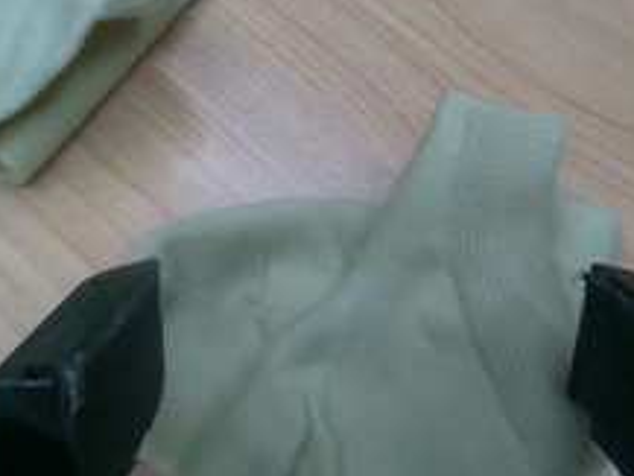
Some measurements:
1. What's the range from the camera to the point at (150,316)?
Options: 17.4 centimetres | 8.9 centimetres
8.9 centimetres
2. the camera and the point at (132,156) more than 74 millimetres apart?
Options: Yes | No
Yes
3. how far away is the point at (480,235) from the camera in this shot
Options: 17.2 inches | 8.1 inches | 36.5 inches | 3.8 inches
3.8 inches
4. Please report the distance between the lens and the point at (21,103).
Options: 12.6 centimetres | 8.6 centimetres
12.6 centimetres
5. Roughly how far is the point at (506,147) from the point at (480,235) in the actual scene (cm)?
1.5 centimetres
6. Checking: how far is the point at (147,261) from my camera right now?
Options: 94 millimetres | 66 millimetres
94 millimetres
